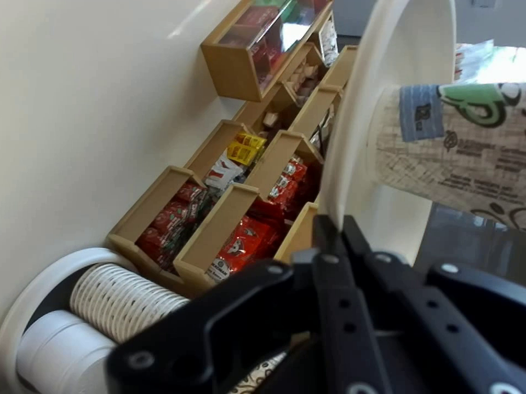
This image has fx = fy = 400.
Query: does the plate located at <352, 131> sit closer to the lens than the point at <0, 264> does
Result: yes
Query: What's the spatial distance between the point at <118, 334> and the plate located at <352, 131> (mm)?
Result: The actual distance between the point at <118, 334> and the plate located at <352, 131> is close to 462 mm.
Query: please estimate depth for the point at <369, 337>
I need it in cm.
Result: The depth of the point at <369, 337> is 8.5 cm.
